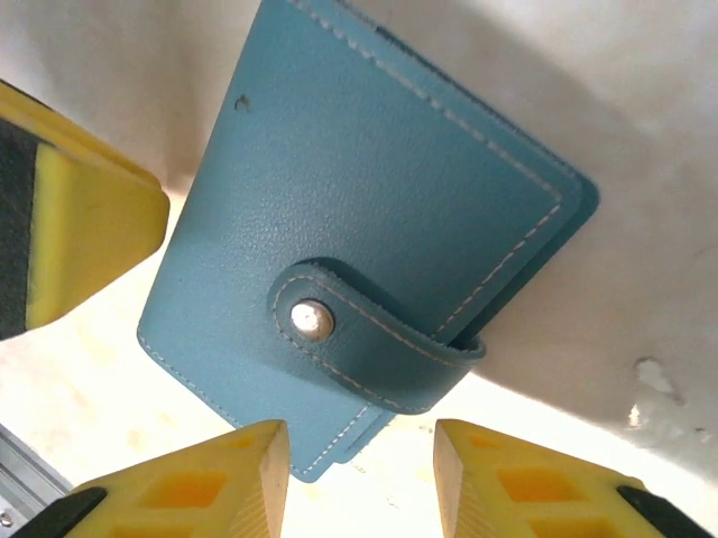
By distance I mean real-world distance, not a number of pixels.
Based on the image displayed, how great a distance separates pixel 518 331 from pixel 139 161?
122mm

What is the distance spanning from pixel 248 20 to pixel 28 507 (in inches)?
12.19

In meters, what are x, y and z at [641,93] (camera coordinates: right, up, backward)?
(0.050, 0.032, -0.078)

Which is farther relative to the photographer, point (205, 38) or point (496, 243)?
point (205, 38)

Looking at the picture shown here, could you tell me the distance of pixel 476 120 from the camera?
75 mm

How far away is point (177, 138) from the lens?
0.128 metres

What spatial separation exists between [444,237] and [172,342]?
8.3 centimetres

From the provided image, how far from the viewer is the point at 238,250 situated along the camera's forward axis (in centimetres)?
10.0

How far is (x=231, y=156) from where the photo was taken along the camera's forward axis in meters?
0.093

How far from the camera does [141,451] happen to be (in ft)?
0.623

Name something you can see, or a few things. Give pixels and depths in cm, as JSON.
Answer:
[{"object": "soft teal-blue bifold card holder", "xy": [381, 214], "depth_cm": 8.5}]

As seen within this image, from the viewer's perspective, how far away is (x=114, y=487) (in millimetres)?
64

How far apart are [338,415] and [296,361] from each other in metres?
0.017

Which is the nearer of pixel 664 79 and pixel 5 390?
pixel 664 79

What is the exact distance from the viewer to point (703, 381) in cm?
8.7

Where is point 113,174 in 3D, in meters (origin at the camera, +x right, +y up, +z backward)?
(-0.050, 0.020, -0.089)

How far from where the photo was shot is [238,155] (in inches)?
3.62

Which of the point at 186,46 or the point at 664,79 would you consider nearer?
the point at 664,79
